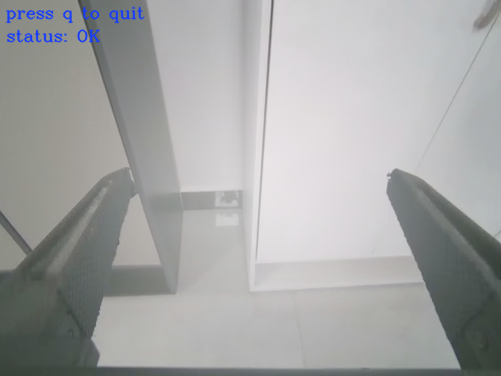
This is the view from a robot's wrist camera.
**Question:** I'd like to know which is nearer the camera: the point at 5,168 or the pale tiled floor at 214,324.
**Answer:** The point at 5,168

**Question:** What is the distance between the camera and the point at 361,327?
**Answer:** Roughly 31.6 inches

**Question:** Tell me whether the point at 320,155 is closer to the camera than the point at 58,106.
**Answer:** No

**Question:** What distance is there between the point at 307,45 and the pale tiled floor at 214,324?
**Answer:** Roughly 24.8 inches

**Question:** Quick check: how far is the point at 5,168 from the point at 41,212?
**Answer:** Roughly 4.2 inches

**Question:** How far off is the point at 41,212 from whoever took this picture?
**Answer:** Roughly 23.1 inches

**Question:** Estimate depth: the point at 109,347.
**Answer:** Roughly 29.0 inches

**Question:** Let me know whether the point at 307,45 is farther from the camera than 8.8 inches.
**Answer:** Yes

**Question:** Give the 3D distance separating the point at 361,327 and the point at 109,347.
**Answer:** Roughly 22.6 inches

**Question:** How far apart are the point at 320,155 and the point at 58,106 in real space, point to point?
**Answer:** Roughly 15.1 inches

